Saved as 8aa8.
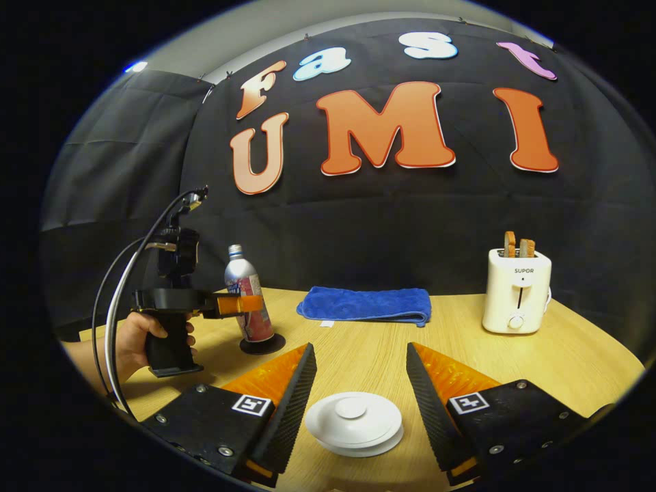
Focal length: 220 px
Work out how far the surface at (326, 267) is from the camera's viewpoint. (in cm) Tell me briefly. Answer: Roughly 66.4 cm.
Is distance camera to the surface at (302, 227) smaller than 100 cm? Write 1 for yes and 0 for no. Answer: 1
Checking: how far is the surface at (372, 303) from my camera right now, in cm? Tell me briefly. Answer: 51.8 cm from the camera.
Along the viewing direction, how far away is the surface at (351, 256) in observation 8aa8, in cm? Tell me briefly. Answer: Somewhere near 61.8 cm.
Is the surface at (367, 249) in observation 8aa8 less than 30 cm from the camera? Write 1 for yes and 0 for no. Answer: 0
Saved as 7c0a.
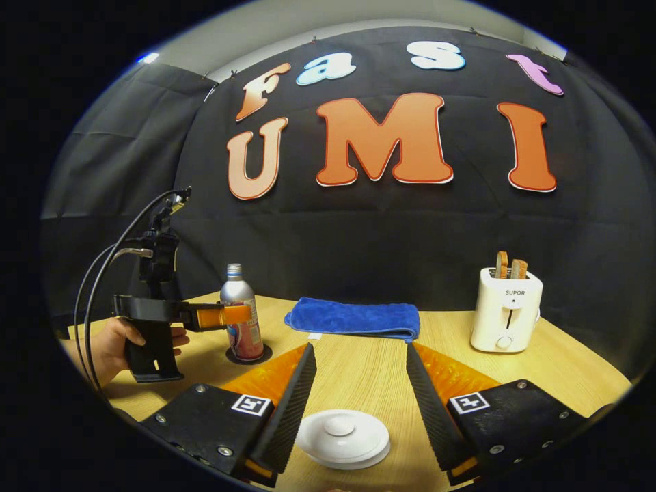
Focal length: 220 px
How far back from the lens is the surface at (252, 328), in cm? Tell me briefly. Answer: Roughly 34.8 cm.
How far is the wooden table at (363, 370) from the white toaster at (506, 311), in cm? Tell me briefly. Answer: 27.2 cm or so.
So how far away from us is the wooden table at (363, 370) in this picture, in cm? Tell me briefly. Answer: About 31.3 cm.
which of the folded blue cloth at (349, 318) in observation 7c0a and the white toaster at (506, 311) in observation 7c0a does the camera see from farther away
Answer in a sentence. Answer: The folded blue cloth is farther.
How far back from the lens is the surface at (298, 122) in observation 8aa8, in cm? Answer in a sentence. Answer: The surface at (298, 122) in observation 8aa8 sits about 59.6 cm away.
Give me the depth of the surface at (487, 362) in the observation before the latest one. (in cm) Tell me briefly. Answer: 21.8 cm from the camera.
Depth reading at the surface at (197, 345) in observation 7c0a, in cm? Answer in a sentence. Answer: Its depth is about 38.4 cm.
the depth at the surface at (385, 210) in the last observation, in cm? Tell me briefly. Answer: Approximately 53.1 cm.
